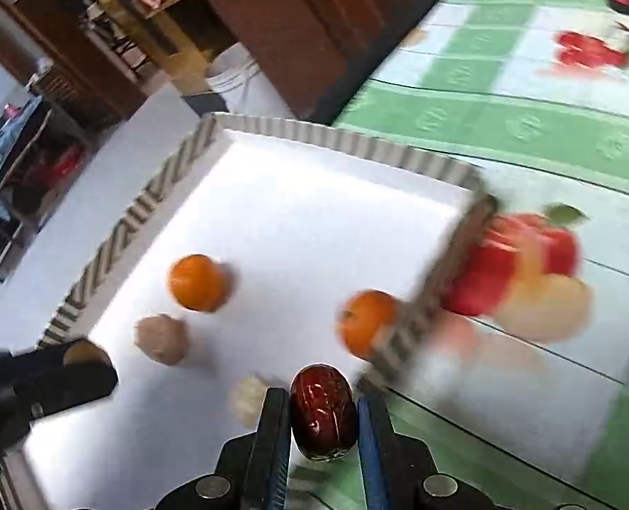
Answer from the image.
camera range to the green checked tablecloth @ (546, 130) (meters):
0.228
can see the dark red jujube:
YES
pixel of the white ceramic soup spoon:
white ceramic soup spoon not found
